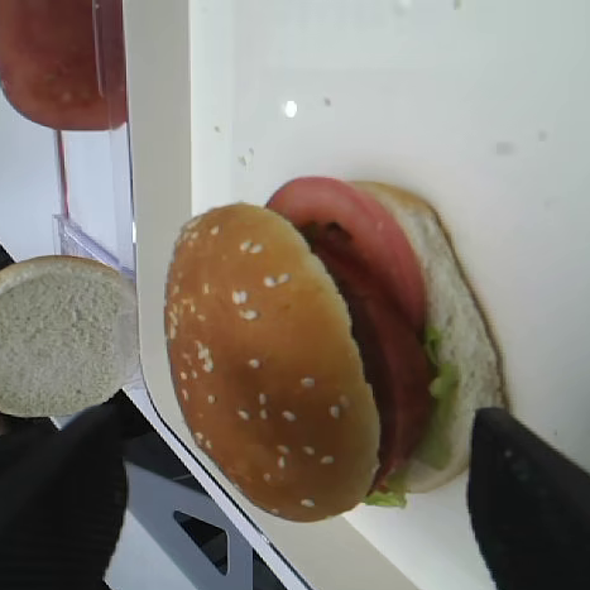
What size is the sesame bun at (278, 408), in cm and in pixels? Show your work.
True size ≈ 7.9 cm
Opposite edges: (220, 209), (311, 519)
Size in the image = √((311 - 220)² + (519 - 209)²) = 323 px
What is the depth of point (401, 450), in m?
0.150
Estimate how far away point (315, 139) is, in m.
0.197
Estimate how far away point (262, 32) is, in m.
0.209
